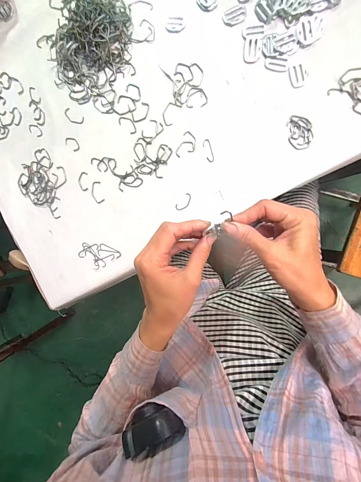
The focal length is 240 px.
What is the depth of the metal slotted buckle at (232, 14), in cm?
35.5
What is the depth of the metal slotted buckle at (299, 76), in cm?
35.2
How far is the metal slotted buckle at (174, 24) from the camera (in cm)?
36.9
